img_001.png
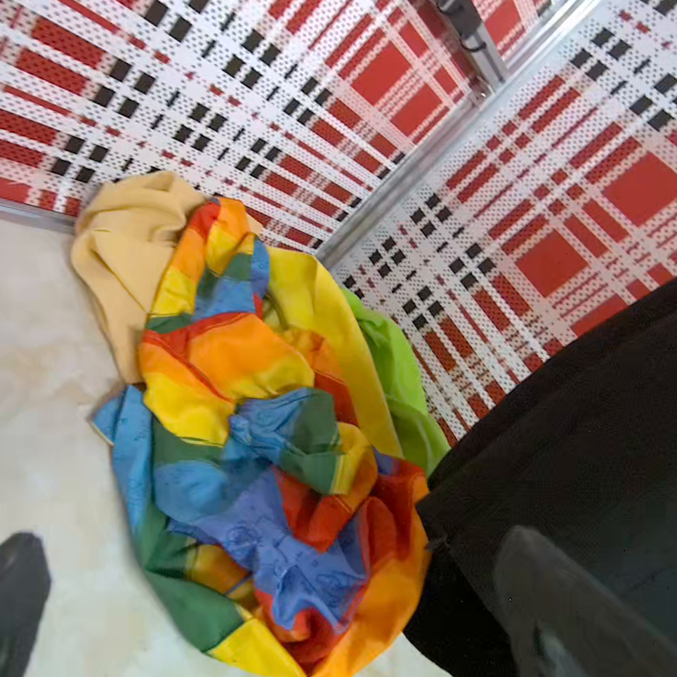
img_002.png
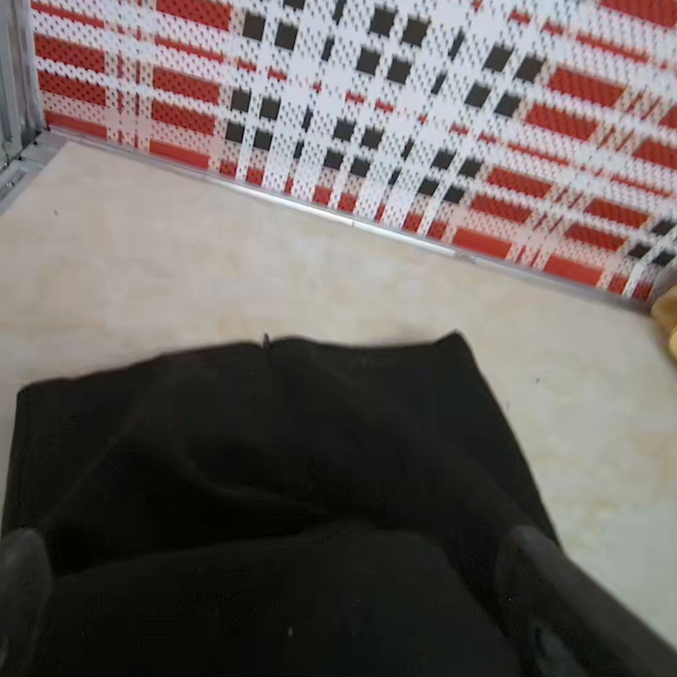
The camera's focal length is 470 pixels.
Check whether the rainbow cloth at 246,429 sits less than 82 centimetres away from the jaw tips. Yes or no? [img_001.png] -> yes
